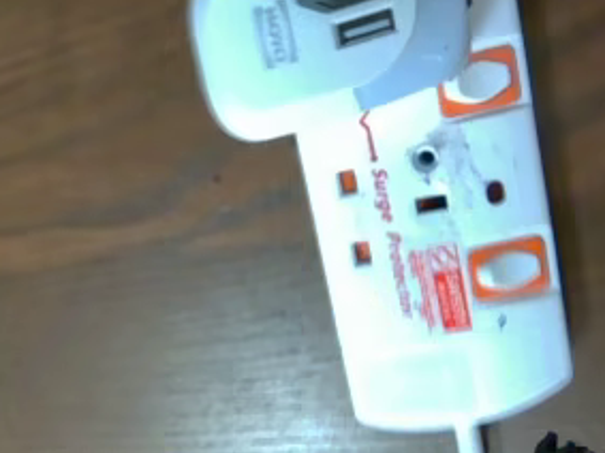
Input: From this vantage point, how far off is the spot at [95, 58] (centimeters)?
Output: Depth: 25.7 centimeters.
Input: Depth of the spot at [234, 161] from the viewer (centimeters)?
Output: It's 25.2 centimeters away.
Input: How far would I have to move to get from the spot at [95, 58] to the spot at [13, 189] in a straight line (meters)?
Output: The distance is about 0.066 meters.
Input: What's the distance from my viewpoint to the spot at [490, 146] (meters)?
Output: Somewhere near 0.209 meters.
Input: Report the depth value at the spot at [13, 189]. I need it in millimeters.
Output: That's 276 millimeters.
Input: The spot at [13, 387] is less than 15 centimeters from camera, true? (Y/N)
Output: N
